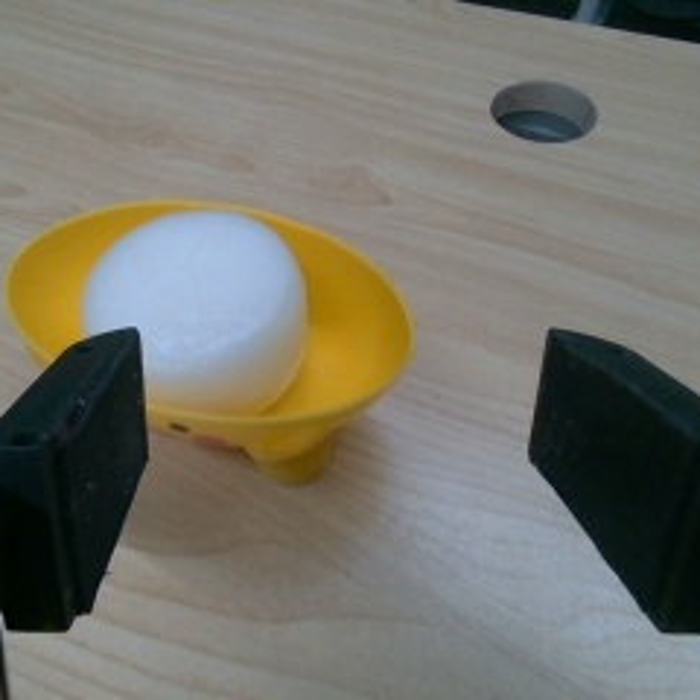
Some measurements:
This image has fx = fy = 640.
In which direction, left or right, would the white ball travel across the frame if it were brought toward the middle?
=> right
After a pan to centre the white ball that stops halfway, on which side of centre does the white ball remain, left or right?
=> left
